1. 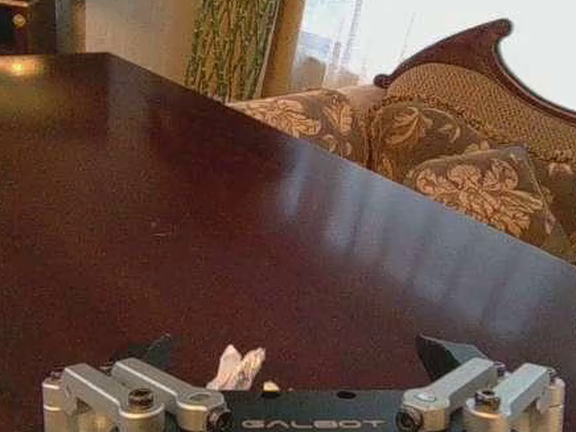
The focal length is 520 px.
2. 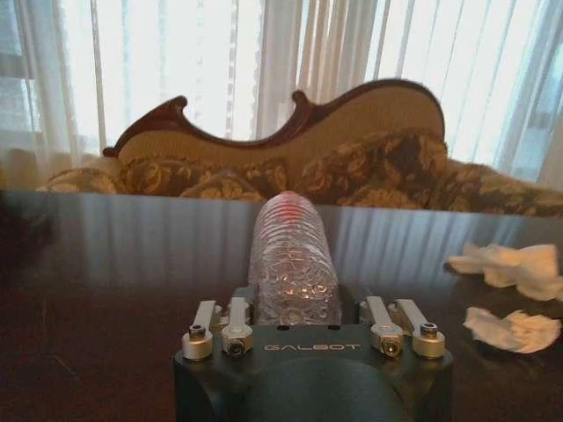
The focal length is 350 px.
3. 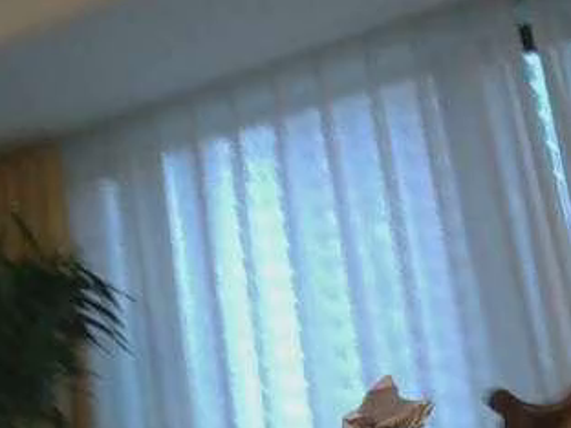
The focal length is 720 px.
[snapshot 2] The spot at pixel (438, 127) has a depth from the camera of 5.7 ft.
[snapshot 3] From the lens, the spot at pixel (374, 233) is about 8.4 ft away.
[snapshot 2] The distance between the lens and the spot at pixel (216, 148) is 5.3 ft.
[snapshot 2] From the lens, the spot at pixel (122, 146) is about 5.1 ft away.
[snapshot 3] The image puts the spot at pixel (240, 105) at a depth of 9.5 ft.
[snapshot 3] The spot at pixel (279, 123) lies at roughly 9.3 ft from the camera.
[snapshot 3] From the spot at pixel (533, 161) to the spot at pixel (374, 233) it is 2.0 ft.
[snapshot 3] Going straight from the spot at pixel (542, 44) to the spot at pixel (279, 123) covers 3.3 ft.
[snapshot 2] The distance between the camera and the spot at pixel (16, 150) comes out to 6.8 ft.
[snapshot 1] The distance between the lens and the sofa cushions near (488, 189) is 4.0 ft.
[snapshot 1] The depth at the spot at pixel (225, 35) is 6.2 ft.
